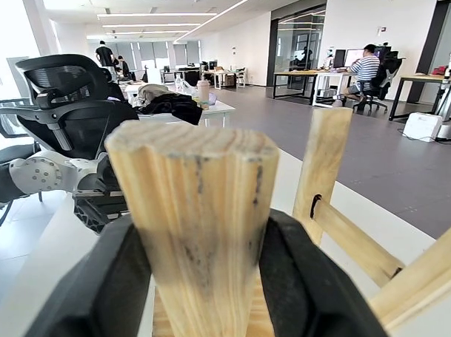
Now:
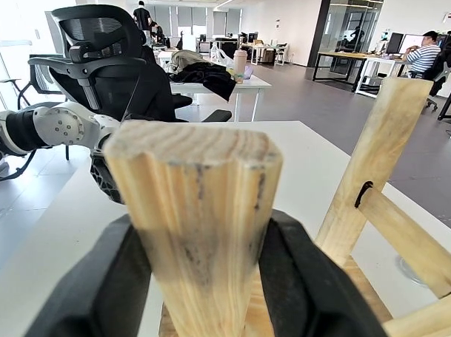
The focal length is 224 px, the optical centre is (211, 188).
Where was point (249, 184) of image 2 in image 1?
moved
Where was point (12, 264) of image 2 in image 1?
[1, 319]
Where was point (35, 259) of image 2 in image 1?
[24, 311]
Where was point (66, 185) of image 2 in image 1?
[45, 231]
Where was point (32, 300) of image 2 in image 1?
out of view
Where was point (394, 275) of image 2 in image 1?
[359, 271]
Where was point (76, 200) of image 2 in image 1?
[58, 246]
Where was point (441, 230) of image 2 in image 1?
[395, 224]
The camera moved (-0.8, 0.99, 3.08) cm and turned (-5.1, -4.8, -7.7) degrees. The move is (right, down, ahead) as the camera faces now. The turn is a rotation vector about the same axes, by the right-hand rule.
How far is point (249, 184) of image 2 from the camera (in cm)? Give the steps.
In image 1: it moved, so can't triangulate
Depth by eye ~ 6.5 cm
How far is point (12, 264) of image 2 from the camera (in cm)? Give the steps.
In image 1: (1, 319)
Lens distortion: too large to triangulate
Depth by eye ~ 30.5 cm
